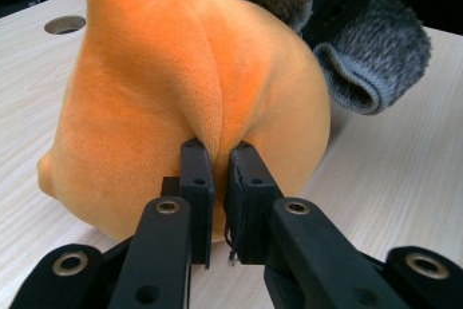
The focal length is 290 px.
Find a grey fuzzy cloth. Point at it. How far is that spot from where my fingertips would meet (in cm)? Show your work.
Where the fingertips would meet: pixel (214, 167), depth ≈ 11.4 cm
Grey fuzzy cloth: pixel (374, 58), depth ≈ 13.5 cm
Ahead = object depth - fingertip depth = 13.5 - 11.4 = 2.1 cm
Right of the fingertips ≈ 7.7 cm
Down from the fingertips ≈ -5.0 cm
Distance = √(ahead² + right² + down²) = √(2.1² + 7.7² + (-5.0)²) = 9.4 cm
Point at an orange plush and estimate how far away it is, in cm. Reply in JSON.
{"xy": [194, 68], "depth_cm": 8.9}
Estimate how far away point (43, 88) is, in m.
0.265
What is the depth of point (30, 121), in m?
0.237
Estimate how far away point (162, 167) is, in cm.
10.0
